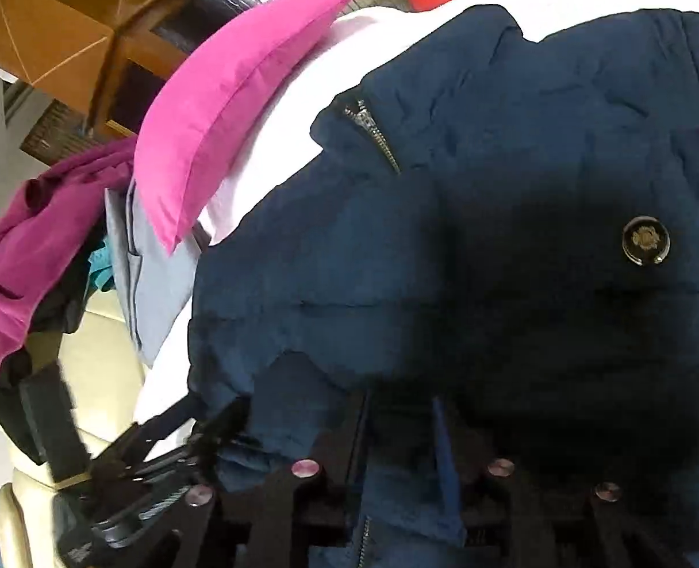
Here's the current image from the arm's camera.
[request] Looking at this photo, would you say pixel (447, 364) is nearer to the camera than pixel (270, 82)? Answer yes or no.
[reply] Yes
[request] distance from camera to pixel (215, 37) in inches? Number only.
[reply] 15.8
[request] Work out how far pixel (93, 267) is from the camera's viewpoint. Give it in inches. Number only.
[reply] 23.9
[request] What's nearer the camera in this picture, pixel (177, 411) or pixel (227, 84)?
[reply] pixel (177, 411)
[request] How far away does pixel (242, 60) sit from the point where this was shot in inches? Number only.
[reply] 13.8
[request] How far is pixel (177, 411) from pixel (447, 364) in inches? Number only.
[reply] 9.9
[request] Compute the norm of the vector from pixel (215, 37) to pixel (242, 60). Give it in inches. Number only.
[reply] 5.1
[request] Estimate the real-world distance between pixel (93, 267) and pixel (270, 82). Give it in inches. Number only.
[reply] 20.9
